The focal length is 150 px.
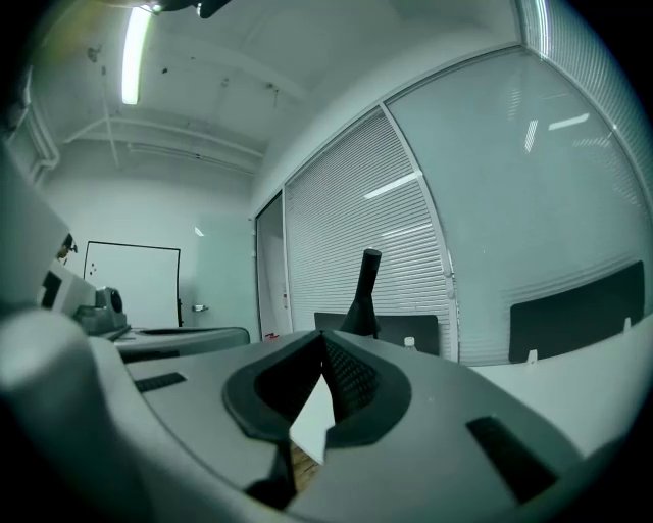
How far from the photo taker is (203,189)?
186.8 cm

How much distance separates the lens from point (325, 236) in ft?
3.630

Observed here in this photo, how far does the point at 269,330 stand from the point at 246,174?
8.559 ft

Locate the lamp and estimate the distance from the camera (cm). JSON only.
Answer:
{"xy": [361, 296], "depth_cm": 40.7}

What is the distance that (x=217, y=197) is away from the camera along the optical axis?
198.7 centimetres

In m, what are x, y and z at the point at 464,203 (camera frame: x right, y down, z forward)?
(0.599, -0.242, 0.518)

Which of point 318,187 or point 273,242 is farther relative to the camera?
point 273,242

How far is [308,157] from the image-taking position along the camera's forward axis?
126.8cm

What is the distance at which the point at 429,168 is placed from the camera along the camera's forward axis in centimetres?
62.1

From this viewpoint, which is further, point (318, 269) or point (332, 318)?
point (318, 269)

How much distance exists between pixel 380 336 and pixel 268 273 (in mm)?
1733

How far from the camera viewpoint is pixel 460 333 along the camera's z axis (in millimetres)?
502

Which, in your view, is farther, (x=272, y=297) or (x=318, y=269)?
(x=272, y=297)

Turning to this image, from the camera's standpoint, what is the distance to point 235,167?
7.162 feet

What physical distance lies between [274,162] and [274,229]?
90.5cm

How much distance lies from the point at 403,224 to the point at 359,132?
2.581 ft

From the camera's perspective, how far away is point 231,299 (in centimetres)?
185.4

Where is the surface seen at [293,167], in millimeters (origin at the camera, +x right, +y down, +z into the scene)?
(-357, -975, 1468)
